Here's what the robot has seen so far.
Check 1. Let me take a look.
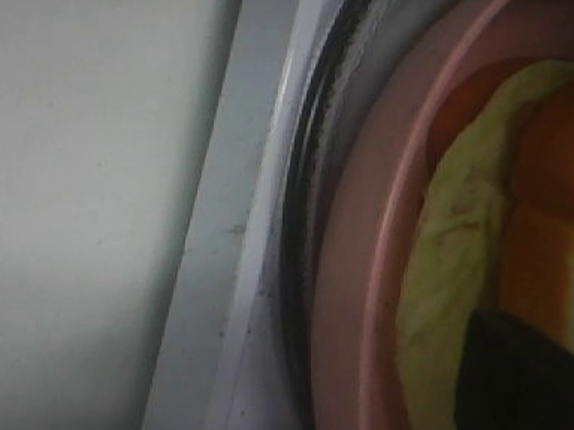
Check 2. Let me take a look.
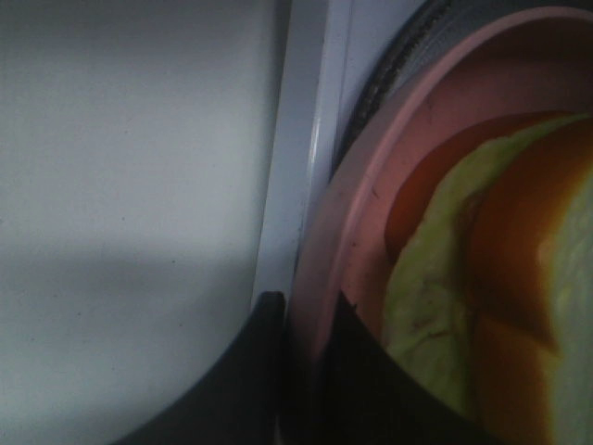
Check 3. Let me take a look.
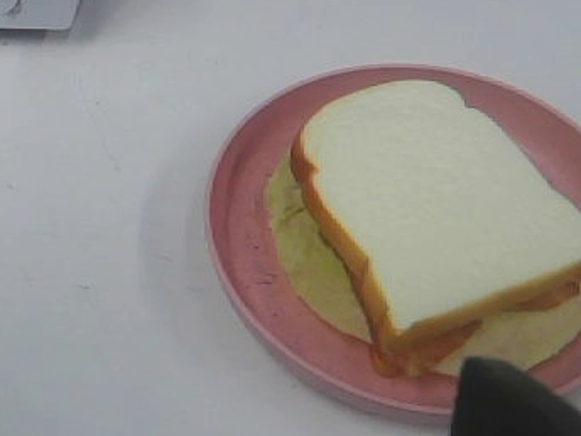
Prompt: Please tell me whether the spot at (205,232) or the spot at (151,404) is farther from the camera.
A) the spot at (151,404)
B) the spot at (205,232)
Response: B) the spot at (205,232)

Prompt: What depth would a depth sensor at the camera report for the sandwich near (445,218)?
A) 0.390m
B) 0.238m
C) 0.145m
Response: A) 0.390m

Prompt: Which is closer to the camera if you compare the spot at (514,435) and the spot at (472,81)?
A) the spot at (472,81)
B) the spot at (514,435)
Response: B) the spot at (514,435)

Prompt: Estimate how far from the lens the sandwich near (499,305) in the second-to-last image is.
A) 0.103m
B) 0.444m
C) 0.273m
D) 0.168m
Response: A) 0.103m

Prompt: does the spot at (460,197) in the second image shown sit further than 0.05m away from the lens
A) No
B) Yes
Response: B) Yes

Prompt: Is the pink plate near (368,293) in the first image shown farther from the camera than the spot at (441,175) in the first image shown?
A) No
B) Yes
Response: A) No

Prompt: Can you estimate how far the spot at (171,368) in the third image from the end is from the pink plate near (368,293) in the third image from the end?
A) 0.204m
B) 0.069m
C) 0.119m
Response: B) 0.069m

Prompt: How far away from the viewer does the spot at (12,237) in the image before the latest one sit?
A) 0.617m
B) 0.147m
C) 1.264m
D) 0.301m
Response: B) 0.147m

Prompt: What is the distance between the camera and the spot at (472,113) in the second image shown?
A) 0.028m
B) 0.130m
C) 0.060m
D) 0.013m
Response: B) 0.130m

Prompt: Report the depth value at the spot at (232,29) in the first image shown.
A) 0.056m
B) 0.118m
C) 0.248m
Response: C) 0.248m

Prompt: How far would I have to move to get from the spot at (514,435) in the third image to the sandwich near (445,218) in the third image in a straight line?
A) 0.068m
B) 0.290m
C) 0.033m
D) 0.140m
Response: B) 0.290m

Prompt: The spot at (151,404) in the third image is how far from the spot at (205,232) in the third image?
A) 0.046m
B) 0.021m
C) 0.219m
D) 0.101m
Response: D) 0.101m

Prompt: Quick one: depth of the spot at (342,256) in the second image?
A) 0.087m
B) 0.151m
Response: A) 0.087m

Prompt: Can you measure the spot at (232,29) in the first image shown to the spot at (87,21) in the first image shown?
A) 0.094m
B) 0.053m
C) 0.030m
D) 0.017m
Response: B) 0.053m

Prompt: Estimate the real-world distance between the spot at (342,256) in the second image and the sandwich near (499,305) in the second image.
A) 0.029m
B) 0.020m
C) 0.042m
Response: C) 0.042m

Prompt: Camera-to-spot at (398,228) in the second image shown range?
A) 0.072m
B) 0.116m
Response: B) 0.116m

